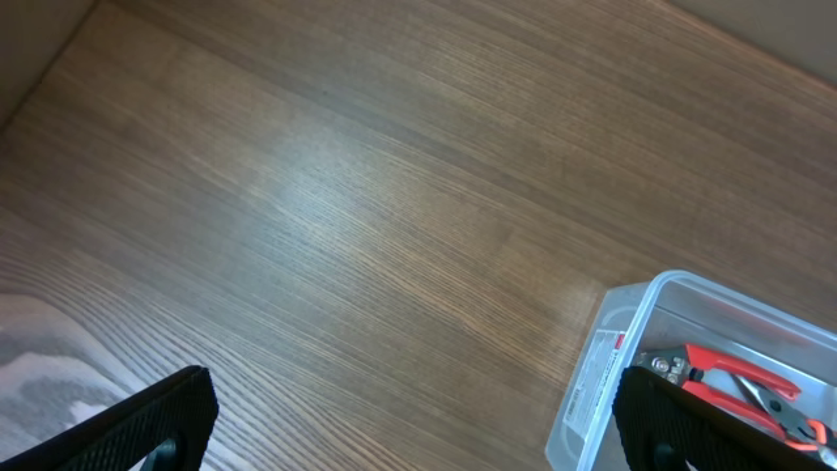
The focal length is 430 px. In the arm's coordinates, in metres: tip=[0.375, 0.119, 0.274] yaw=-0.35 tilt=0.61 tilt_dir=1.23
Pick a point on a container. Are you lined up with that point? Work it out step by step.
Container: at (672, 312)
Where the gripper would land if lowered straight down: (420, 323)
Error right in the image: about 0.226 m
Error up in the image: about 0.011 m
Image right, in the arm's axes = (cos(yaw), sin(yaw)) = (cos(-0.35), sin(-0.35)) = (0.939, -0.343)
Image up, in the arm's axes = (-sin(yaw), cos(yaw)) = (0.343, 0.939)
Move = error right * image right + error up * image up = 0.226 * (0.939, -0.343) + 0.011 * (0.343, 0.939) = (0.216, -0.067) m
New position = tip + move = (0.375, 0.119) + (0.216, -0.067) = (0.591, 0.052) m
Distance to move = sqrt(0.216^2 + (-0.067)^2) = 0.226 m
Lined up (within 0.02 m)? 0.226 >= 0.02, so no
